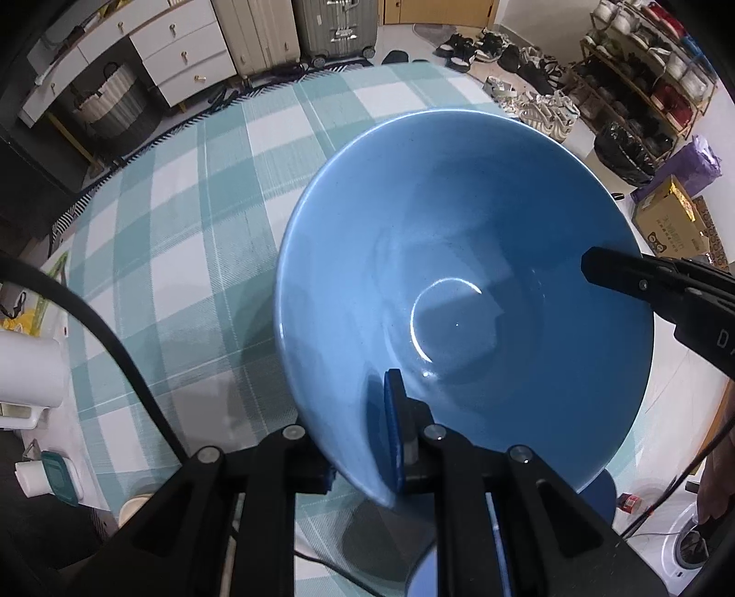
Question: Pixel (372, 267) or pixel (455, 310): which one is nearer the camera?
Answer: Pixel (372, 267).

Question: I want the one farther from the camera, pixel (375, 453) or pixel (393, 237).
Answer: Pixel (393, 237).

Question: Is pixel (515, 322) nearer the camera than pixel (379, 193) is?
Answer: No.

